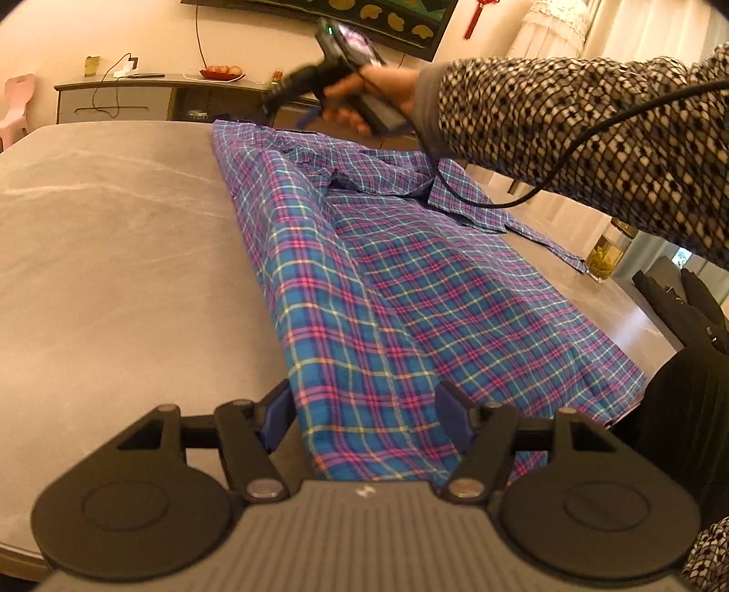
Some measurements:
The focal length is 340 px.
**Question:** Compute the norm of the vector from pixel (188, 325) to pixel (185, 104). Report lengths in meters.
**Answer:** 1.684 meters.

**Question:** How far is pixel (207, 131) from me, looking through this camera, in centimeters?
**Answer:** 51.3 centimeters.

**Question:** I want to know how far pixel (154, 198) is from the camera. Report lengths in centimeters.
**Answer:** 29.2 centimeters.

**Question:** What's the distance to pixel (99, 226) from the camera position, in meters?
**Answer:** 0.231 meters.

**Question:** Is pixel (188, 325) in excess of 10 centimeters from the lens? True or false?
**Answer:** True.

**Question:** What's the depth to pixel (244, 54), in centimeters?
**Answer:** 133.0 centimeters.

